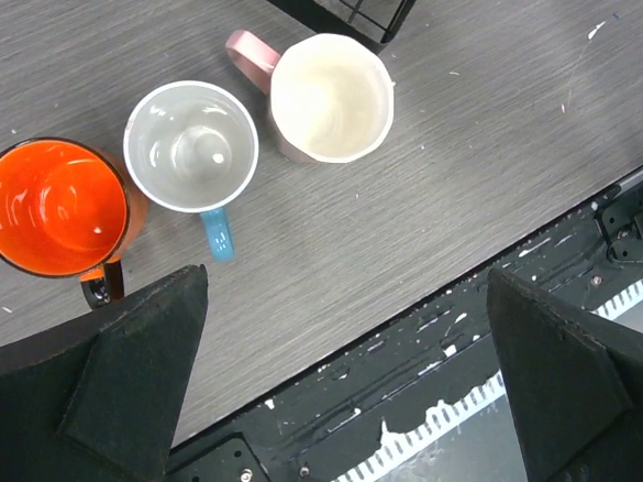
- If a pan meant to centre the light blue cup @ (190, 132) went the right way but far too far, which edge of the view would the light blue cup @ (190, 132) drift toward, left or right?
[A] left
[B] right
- [B]
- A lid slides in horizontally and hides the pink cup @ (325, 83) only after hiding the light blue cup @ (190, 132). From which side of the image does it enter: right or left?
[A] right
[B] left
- [B]
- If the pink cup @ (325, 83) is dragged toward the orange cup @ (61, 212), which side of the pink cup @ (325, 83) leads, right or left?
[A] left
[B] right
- [A]
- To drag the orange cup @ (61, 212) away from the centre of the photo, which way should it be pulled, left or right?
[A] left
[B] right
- [A]
